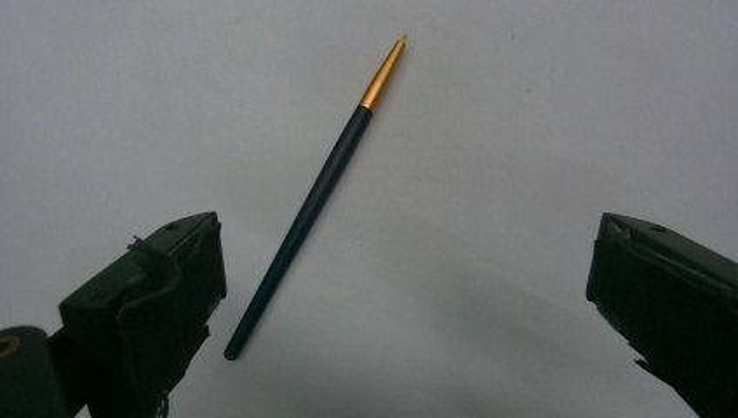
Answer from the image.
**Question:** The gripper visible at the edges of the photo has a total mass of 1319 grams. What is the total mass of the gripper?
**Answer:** 1319 grams

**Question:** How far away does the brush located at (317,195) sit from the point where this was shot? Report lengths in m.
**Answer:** Approx. 0.151 m

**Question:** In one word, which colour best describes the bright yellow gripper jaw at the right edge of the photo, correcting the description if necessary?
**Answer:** Black

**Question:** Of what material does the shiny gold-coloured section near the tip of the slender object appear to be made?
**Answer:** It appears to be made of metal.

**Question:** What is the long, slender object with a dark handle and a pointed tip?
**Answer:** It is a fine-tipped paintbrush.

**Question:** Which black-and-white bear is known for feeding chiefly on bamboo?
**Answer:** The giant panda

